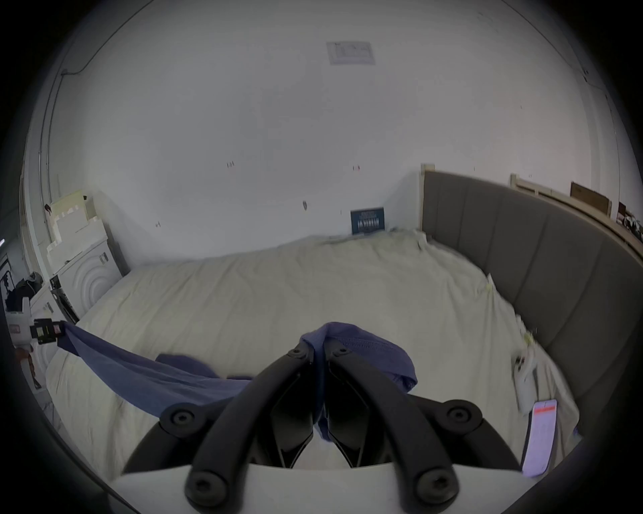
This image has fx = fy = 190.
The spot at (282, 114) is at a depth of 707 millimeters.
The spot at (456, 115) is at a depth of 662 millimeters.
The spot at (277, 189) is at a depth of 874 millimeters.
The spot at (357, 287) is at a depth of 539 millimeters.
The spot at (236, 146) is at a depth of 764 millimeters.
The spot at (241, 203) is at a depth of 900 millimeters.
